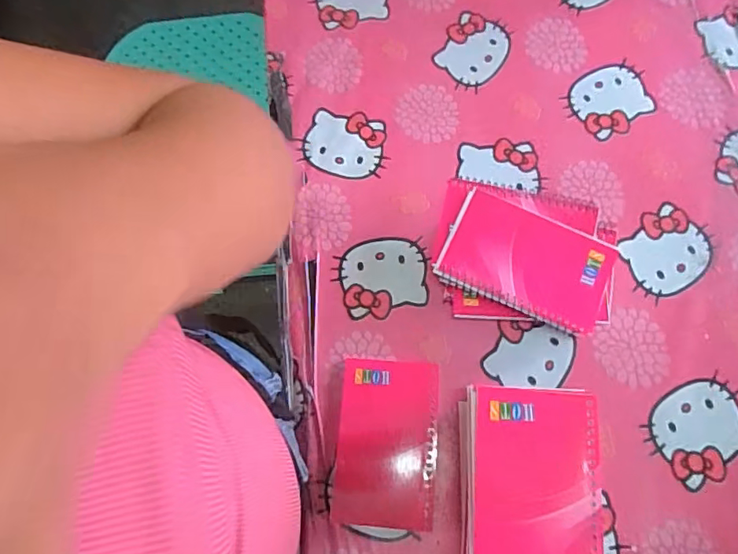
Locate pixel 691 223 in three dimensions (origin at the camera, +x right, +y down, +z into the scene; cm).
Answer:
(29.8, -4.9, 48.1)

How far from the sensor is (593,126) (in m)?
0.52

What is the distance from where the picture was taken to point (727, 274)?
0.47 metres

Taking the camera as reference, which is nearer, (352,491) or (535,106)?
(352,491)

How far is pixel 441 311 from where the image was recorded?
0.46 m

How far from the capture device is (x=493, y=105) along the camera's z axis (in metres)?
0.53

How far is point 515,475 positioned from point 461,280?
0.517 feet

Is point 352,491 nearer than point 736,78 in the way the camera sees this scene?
Yes

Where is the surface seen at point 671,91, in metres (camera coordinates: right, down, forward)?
(0.304, -0.186, 0.524)

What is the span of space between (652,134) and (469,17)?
22.5 centimetres

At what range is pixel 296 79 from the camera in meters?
0.54

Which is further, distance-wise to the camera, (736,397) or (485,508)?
(736,397)

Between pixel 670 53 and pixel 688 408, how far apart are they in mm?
359

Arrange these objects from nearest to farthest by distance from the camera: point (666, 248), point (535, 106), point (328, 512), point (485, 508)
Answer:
1. point (485, 508)
2. point (328, 512)
3. point (666, 248)
4. point (535, 106)

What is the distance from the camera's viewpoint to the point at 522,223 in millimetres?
440

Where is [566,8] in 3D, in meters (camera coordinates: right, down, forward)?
(0.211, -0.288, 0.559)

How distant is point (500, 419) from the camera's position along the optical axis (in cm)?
35.5

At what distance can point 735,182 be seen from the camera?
0.49m

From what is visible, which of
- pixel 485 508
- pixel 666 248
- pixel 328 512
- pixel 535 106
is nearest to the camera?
pixel 485 508

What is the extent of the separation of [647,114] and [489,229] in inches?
8.92

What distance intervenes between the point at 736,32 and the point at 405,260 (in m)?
0.43

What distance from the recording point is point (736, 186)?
19.42 inches

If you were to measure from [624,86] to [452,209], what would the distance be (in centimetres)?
24.0
